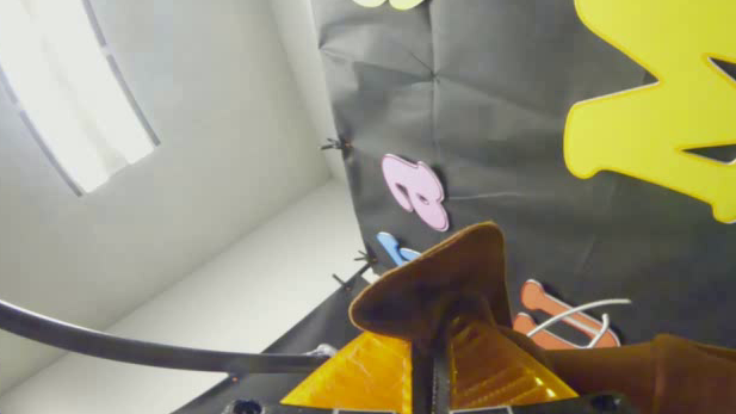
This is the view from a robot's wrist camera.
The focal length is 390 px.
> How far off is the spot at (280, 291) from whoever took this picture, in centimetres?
223.7 centimetres
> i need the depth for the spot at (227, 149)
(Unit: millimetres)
2205 millimetres
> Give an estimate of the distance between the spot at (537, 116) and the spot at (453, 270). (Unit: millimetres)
484 millimetres
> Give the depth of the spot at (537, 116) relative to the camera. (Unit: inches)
20.4 inches
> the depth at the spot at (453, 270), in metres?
0.128 metres
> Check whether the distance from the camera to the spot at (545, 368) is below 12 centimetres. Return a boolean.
true
